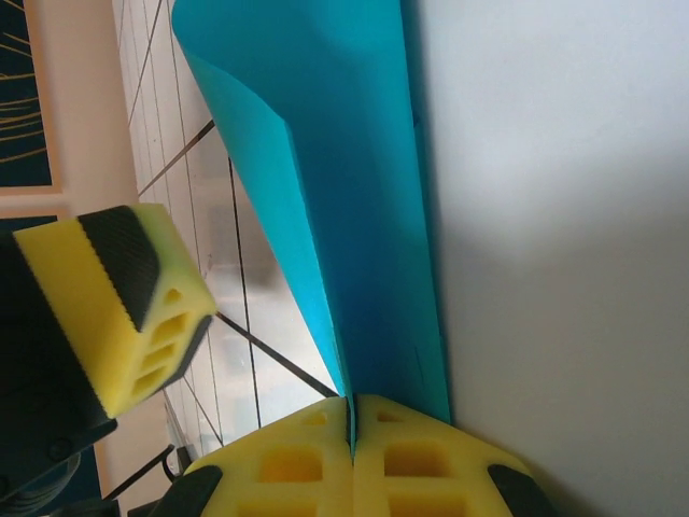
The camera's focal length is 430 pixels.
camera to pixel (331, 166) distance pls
Roughly 8.4 cm.
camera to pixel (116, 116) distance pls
Roughly 62.9 cm.
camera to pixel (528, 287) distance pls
Roughly 6.2 cm.
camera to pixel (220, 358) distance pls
Roughly 25.9 cm.
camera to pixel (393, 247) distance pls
Roughly 8.1 cm.
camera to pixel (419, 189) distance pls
Roughly 7.6 cm.
